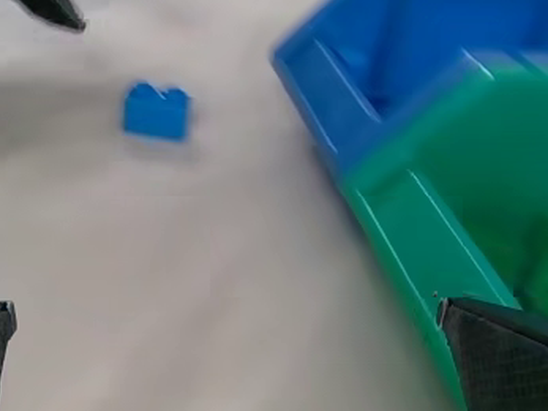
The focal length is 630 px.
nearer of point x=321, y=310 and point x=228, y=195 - point x=321, y=310
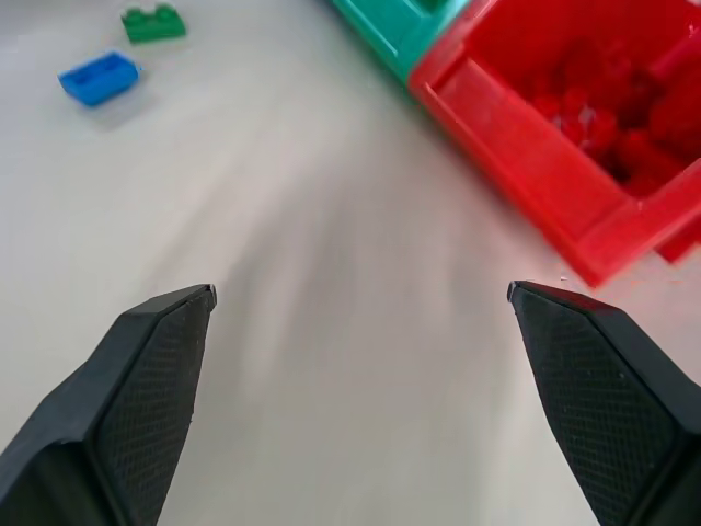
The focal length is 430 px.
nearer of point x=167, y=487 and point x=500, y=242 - point x=167, y=487
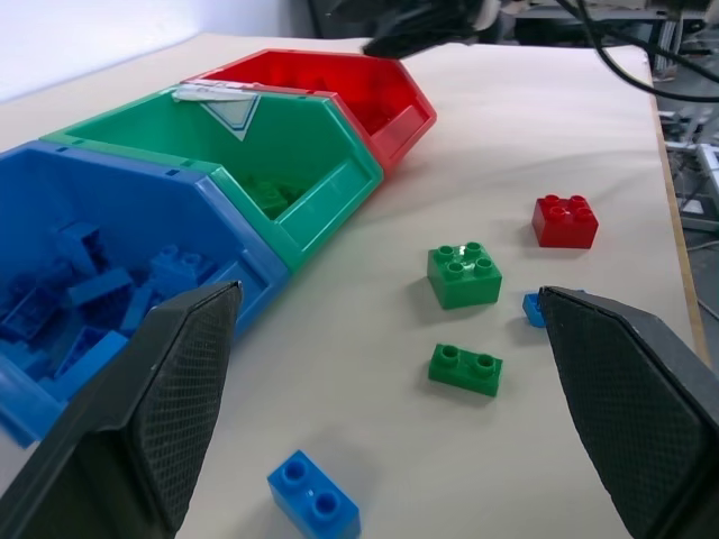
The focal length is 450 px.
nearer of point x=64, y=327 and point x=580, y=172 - point x=64, y=327
